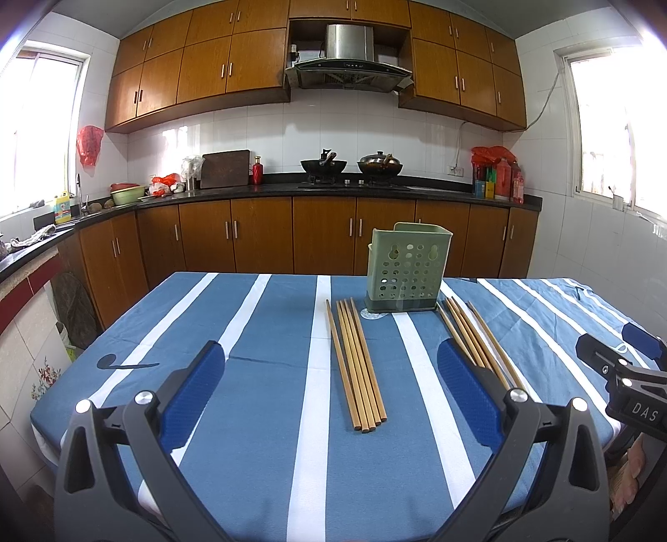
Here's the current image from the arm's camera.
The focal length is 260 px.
closer one (the spot at (395, 105), the spot at (248, 200)) ... The spot at (248, 200).
closer one (the spot at (530, 314), the spot at (311, 183)) ... The spot at (530, 314).
closer one (the spot at (338, 410), the spot at (461, 158)) ... The spot at (338, 410).
